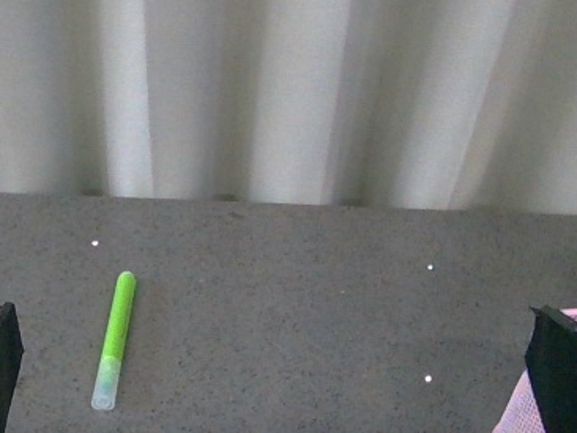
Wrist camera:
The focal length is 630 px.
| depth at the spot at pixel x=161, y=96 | 0.579 meters |
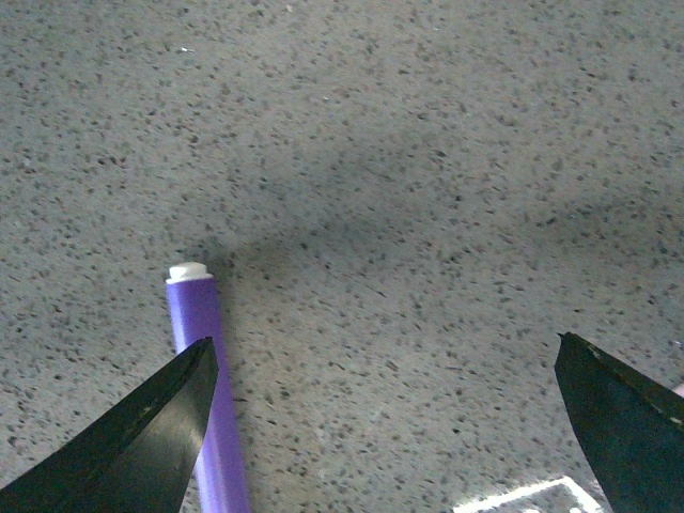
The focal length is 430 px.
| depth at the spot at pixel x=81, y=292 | 0.150 meters |
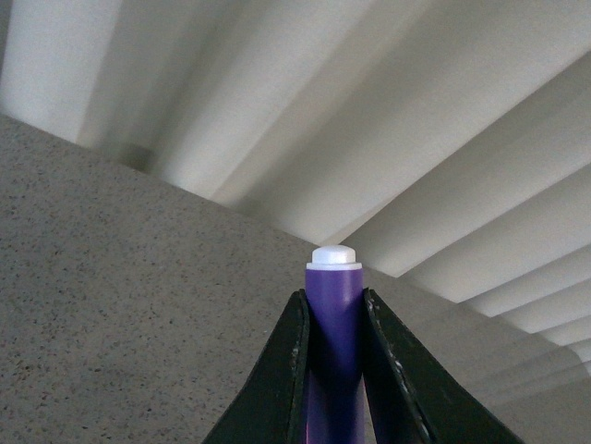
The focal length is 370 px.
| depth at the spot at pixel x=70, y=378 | 0.232 meters |
